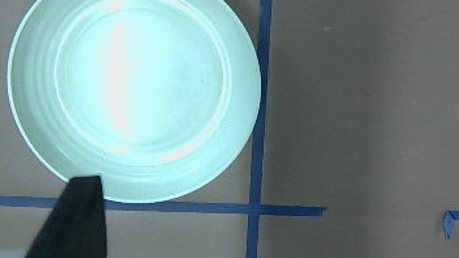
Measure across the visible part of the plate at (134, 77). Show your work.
Actual span ~ 19.6 cm
Edge pixels: (8, 82), (260, 82)
Span in the image = 260 - 8 = 252 px
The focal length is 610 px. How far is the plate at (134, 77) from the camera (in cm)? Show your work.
Distance from the camera = focal length * actual span / span in the image = 610 * 19.6 / 252 = 47.4 cm
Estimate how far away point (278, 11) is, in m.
0.490
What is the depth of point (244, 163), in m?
0.522
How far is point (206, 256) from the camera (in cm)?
54.3
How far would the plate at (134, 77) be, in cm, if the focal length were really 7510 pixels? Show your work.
Distance from the camera = focal length * actual span / span in the image = 7510 * 19.6 / 252 = 584.1 cm
